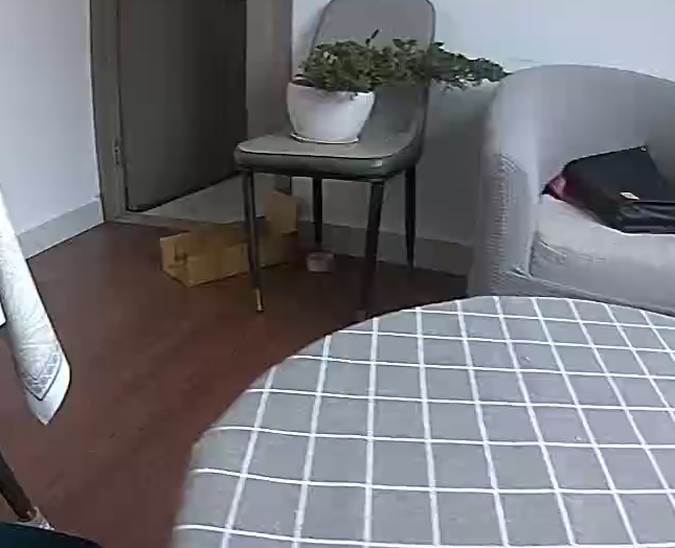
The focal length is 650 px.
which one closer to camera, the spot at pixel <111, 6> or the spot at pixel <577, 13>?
The spot at pixel <577, 13> is nearer the lens.
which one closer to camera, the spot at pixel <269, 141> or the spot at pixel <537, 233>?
The spot at pixel <537, 233> is nearer the lens.
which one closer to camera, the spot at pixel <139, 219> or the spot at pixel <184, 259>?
The spot at pixel <184, 259> is nearer the lens.
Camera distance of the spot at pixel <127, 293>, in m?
That's 1.83 metres.
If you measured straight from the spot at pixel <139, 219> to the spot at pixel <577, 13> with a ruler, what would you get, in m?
Somewhere around 1.79 metres.
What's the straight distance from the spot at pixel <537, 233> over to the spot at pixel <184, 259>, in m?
I'd say 1.16 metres.
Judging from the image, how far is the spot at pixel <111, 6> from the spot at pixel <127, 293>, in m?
About 1.20 metres, straight-line.
